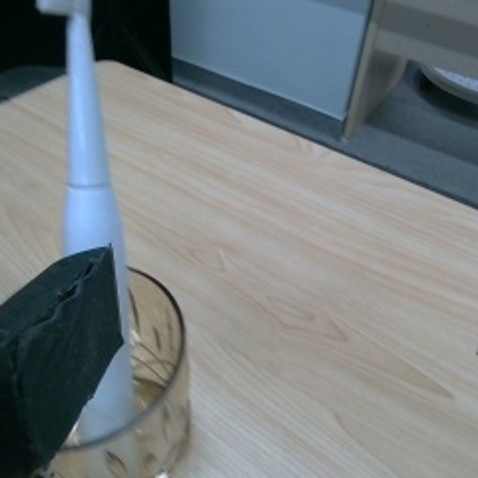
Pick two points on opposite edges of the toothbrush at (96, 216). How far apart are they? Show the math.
True size ≈ 2.0 cm
Endpoints: (63, 220), (118, 215)
Apparent size = √((118 - 63)² + (220 - 215)²) = 55 px
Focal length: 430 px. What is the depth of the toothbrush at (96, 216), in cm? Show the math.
Depth = focal length · true size / apparent size = 430 · 2.0 / 55 = 15.6 cm
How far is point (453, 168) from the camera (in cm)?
141.4
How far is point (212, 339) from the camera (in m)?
0.28
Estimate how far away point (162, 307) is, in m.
0.19
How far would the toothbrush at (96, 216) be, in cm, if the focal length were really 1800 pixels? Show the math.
Depth = focal length · true size / apparent size = 1800 · 2.0 / 55 = 65.5 cm
